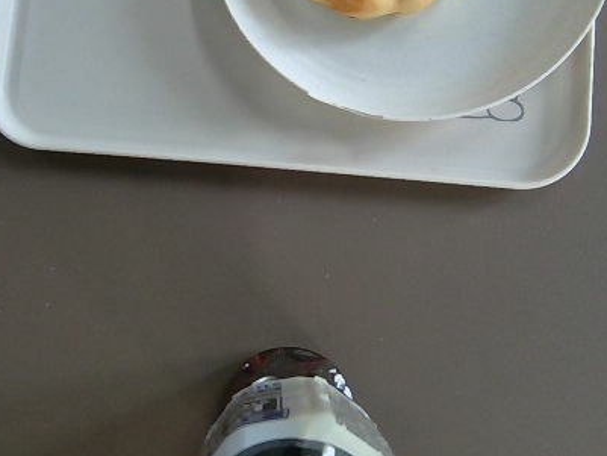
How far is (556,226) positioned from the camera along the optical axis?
36.3 cm

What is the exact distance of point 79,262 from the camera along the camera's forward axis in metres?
0.354

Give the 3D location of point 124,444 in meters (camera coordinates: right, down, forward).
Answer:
(-0.089, 0.108, 0.349)

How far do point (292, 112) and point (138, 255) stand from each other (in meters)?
0.108

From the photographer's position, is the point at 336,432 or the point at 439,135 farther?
the point at 439,135

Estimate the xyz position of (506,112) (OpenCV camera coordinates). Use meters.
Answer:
(0.103, -0.059, 0.365)

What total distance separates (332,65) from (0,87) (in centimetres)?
17.3

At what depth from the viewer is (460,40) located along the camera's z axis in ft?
1.189

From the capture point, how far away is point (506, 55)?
0.358 meters

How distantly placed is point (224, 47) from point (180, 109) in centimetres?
4.0

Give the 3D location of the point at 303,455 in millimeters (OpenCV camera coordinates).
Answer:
(0, 57, 179)

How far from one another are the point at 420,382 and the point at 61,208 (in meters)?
0.203

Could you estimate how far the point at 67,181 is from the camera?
14.04 inches

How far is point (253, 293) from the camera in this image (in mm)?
356

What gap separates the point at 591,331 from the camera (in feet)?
1.182

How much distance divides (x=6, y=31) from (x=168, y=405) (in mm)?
212

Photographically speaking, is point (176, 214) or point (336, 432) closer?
point (336, 432)

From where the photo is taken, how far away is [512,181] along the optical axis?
360 mm

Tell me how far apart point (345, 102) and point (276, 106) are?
0.038 m

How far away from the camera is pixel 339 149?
361mm

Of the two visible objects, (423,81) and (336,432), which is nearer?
(336,432)
